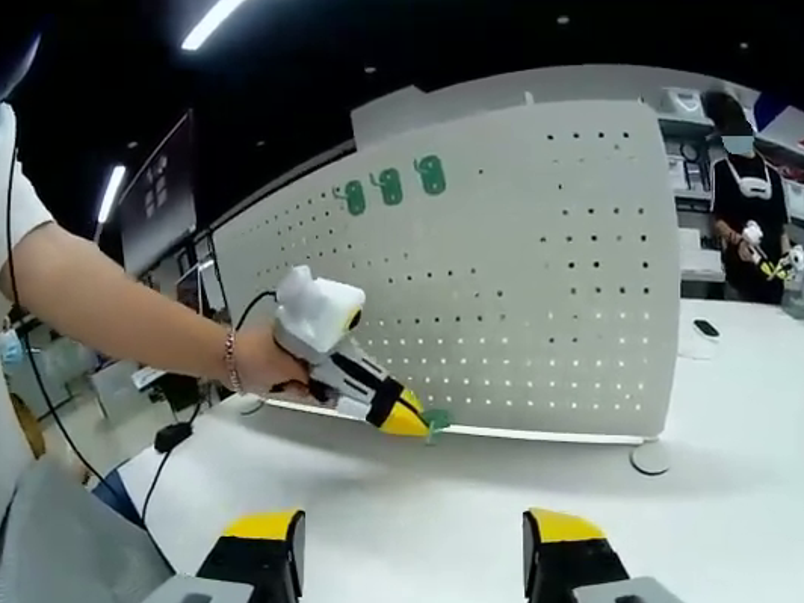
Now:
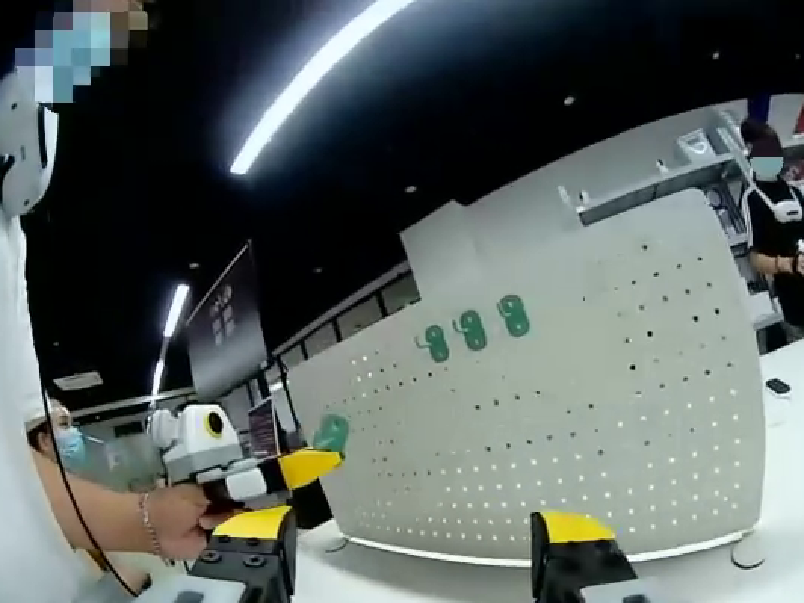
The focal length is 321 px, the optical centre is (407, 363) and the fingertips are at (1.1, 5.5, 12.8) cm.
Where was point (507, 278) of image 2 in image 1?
[432, 137]
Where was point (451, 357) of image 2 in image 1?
[366, 211]
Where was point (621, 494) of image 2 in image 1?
[521, 385]
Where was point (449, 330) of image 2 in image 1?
[367, 183]
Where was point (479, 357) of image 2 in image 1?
[394, 213]
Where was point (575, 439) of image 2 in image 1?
[481, 323]
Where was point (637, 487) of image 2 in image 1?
[537, 381]
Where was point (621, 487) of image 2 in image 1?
[522, 378]
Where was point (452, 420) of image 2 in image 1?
[363, 277]
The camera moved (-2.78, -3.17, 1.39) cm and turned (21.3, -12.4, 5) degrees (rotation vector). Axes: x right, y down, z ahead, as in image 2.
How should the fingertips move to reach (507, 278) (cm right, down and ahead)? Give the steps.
In image 1: (432, 137)
Lens distortion: too large to triangulate
Depth by eye ≈ 31.9 cm
Right of the camera ≈ 10.5 cm
Down from the camera ≈ -9.0 cm
From the fingertips = (right, down, depth) - fingertips = (10.5, -9.0, 31.9) - (1.1, 5.5, 12.8) = (9.4, -14.5, 19.1) cm
Is that point where the fingertips would close? no
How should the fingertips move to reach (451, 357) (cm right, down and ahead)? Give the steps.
In image 1: (366, 211)
Lens distortion: too large to triangulate
Depth by eye ≈ 37.7 cm
Right of the camera = (x - centre x) * depth / focal length = (451 - 407) * 37.7 / 321 = 5.2 cm
Down from the camera = (y - centre y) * depth / focal length = (357 - 363) * 37.7 / 321 = -0.7 cm
From the fingertips = (right, down, depth) - fingertips = (5.2, -0.7, 37.7) - (1.1, 5.5, 12.8) = (4.1, -6.2, 24.9) cm
Is that point where the fingertips would close? no
